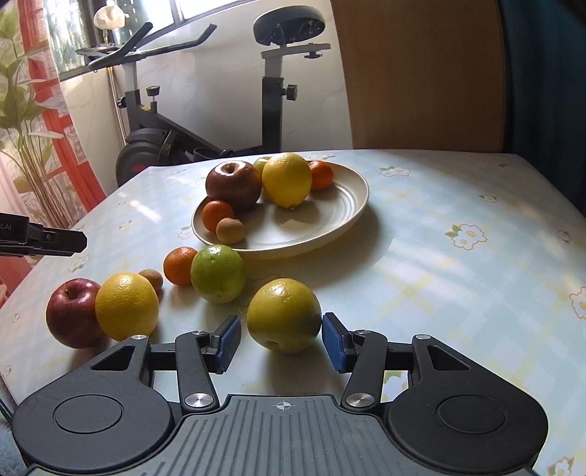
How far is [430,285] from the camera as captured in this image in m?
0.190

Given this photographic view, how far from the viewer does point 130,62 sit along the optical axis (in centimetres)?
71.4

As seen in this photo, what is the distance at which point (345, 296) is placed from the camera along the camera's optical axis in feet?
0.664

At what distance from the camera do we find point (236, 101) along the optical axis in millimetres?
1038

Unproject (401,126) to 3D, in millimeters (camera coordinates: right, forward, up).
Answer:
(221, 422, 236)

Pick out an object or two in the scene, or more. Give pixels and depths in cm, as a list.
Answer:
- yellow-green citrus fruit (282, 314): 13.2 cm
- bench (457, 278): 18.7 cm

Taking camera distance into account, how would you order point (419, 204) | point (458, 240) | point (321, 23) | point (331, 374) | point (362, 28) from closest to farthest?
point (331, 374)
point (458, 240)
point (419, 204)
point (362, 28)
point (321, 23)

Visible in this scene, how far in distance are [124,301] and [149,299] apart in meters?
0.021

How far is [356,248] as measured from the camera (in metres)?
0.240

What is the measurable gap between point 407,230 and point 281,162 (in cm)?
14.8

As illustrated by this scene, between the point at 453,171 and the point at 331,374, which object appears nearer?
the point at 331,374

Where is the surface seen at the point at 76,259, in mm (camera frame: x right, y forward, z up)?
(-321, 346, -5)

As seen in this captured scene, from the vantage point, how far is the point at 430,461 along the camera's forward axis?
3.4 centimetres

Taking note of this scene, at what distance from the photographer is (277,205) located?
0.317m

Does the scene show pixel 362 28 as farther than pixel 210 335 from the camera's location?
Yes

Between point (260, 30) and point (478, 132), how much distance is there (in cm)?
56.5

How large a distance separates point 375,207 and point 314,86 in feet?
2.890

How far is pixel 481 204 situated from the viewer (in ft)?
0.831
